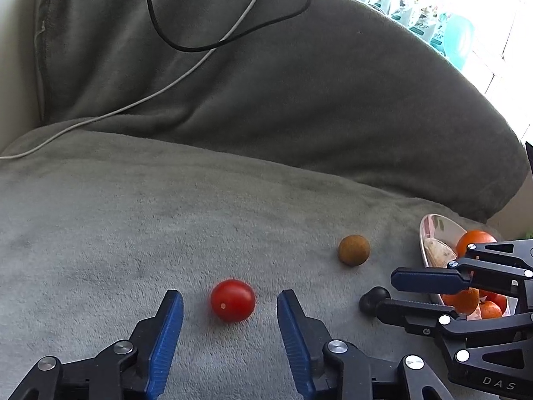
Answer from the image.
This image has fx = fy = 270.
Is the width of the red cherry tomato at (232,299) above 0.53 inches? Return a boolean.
true
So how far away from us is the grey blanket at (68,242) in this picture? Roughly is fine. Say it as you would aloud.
six inches
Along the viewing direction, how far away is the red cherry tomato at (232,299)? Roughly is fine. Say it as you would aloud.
six inches
